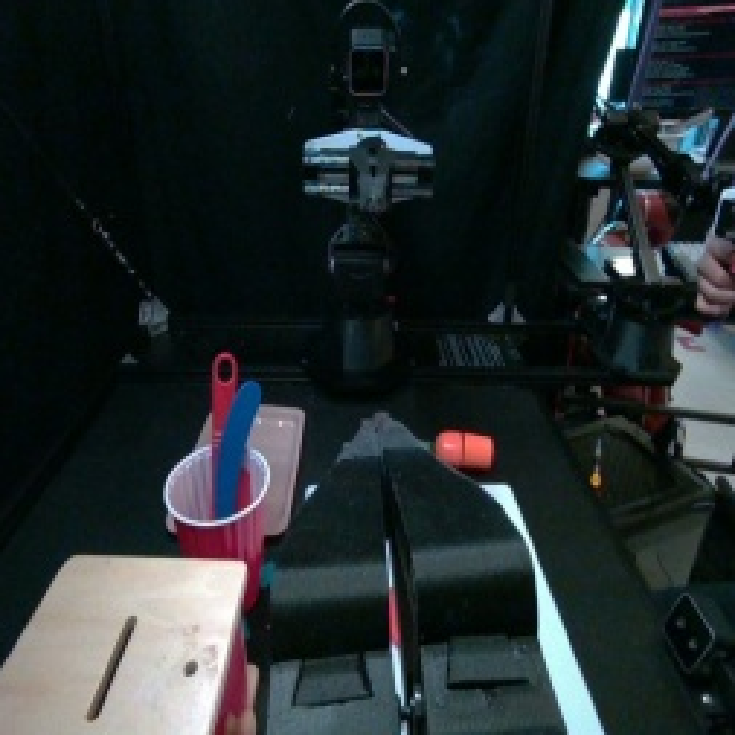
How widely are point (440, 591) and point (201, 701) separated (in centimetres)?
25.6

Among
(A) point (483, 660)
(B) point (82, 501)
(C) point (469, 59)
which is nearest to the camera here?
(A) point (483, 660)

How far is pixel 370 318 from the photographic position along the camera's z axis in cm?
67.7

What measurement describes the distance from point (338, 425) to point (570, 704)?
575 mm

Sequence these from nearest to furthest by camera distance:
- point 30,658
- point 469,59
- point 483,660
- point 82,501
point 483,660
point 30,658
point 82,501
point 469,59

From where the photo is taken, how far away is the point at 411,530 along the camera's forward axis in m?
0.09

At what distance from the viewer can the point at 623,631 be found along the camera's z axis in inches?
16.37

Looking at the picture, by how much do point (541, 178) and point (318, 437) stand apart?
0.53 meters

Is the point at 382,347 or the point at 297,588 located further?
the point at 382,347

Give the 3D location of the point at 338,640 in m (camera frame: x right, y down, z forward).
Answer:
(-0.005, 0.032, 0.070)

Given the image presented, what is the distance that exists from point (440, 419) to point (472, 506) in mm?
567

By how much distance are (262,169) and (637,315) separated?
65.1cm

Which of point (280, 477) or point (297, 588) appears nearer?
point (297, 588)

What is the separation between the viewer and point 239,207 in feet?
2.69

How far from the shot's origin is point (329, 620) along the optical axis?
7.0 centimetres

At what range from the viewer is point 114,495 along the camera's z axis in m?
0.54

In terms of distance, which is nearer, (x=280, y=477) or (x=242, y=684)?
(x=242, y=684)

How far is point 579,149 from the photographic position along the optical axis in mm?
763

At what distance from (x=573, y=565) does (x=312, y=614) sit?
476 mm

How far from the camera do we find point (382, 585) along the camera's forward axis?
0.239ft

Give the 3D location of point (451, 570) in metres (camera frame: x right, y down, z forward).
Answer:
(0.014, 0.025, 0.073)

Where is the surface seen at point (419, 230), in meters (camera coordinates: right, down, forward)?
(0.094, -0.184, 0.817)

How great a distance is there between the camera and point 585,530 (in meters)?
0.50
